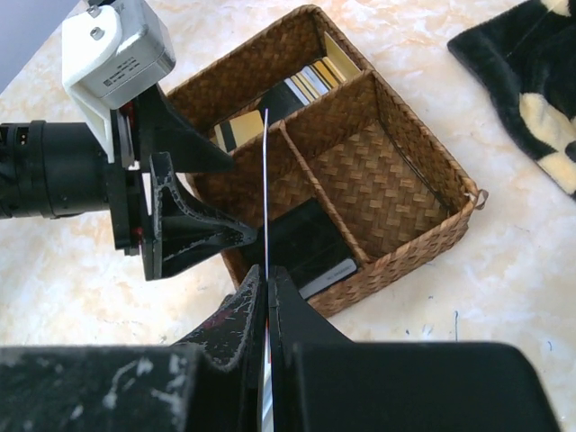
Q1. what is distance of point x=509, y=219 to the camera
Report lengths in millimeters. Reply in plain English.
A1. Relative to the camera, point x=509, y=219 sits at a depth of 336 mm.

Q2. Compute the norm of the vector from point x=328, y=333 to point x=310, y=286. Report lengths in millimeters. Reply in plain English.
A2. The distance separating point x=328, y=333 and point x=310, y=286 is roughly 270 mm.

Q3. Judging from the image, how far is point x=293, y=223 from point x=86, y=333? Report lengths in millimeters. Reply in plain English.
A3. The direct distance between point x=293, y=223 and point x=86, y=333 works out to 257 mm.

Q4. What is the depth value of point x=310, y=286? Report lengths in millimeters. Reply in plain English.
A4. The estimated depth of point x=310, y=286 from the camera is 349 mm.

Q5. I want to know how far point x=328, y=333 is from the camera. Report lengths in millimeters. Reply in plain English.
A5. Point x=328, y=333 sits 82 mm from the camera.

